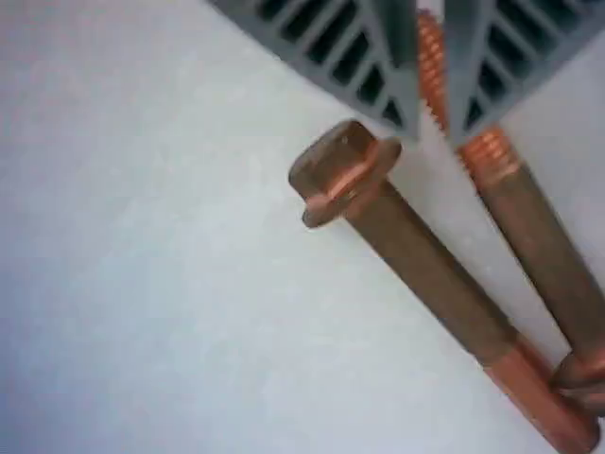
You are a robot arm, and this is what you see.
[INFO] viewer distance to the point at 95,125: 18 centimeters.
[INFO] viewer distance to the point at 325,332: 16 centimeters.
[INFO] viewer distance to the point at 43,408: 15 centimeters.
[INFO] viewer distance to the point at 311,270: 17 centimeters.
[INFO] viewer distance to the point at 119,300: 16 centimeters.
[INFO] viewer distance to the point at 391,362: 16 centimeters.
